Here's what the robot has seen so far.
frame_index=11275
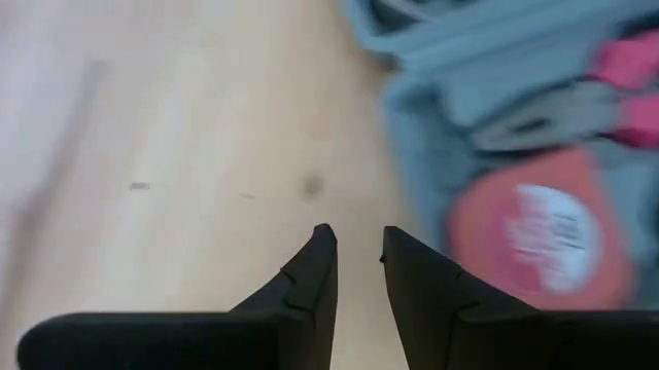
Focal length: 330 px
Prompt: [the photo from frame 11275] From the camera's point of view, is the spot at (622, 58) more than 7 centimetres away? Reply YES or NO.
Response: YES

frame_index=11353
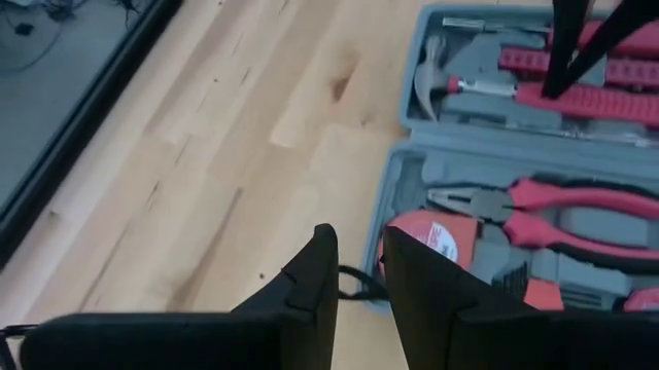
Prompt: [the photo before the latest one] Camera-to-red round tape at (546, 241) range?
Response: About 12.1 centimetres

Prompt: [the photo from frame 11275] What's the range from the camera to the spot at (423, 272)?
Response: About 7.4 centimetres

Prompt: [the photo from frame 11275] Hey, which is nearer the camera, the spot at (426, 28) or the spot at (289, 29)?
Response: The spot at (426, 28)

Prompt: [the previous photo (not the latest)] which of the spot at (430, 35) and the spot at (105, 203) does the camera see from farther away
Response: The spot at (105, 203)

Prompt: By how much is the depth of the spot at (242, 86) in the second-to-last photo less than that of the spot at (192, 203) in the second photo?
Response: 11.9 centimetres

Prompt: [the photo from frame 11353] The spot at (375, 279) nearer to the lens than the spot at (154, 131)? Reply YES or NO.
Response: YES

